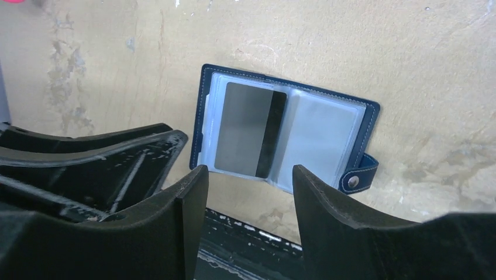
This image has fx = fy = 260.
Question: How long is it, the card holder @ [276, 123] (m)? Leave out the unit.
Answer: 0.157

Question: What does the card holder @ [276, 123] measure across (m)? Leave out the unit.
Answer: 0.098

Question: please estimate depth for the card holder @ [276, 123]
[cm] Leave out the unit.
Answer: 23.1

